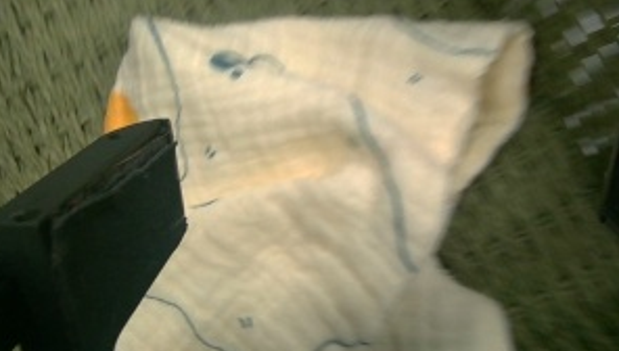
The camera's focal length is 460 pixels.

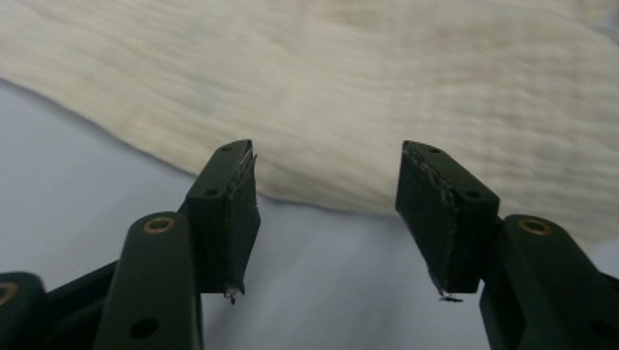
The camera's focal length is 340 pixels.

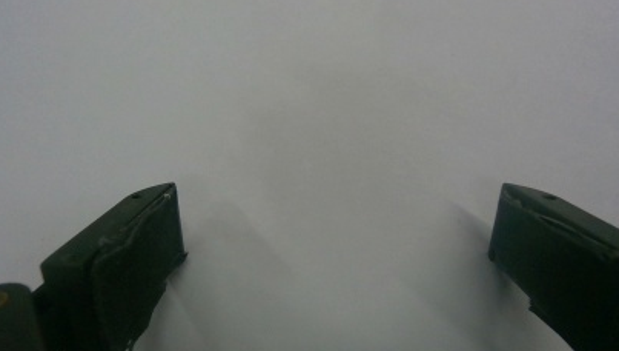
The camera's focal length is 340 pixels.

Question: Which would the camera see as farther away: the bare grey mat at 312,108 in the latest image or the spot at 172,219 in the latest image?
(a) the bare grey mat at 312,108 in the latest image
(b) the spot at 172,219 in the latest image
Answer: a

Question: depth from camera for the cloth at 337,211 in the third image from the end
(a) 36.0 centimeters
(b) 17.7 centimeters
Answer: b

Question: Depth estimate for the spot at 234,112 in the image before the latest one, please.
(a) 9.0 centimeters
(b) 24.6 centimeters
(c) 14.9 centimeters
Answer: c

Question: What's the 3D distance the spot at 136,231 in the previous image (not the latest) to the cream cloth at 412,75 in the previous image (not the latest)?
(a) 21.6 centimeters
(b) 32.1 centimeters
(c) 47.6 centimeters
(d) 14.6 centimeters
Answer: d

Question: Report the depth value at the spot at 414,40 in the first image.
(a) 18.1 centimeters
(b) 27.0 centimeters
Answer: a

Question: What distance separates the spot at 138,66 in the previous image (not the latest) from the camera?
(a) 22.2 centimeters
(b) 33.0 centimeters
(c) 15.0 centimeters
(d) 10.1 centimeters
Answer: c

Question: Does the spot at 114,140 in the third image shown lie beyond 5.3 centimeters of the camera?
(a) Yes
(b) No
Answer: a

